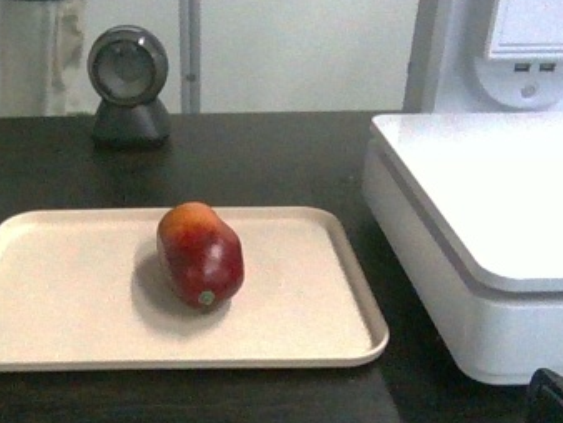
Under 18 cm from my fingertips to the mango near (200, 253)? Nope
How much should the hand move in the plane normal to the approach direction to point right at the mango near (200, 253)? Right 0.2 cm, down 16.6 cm
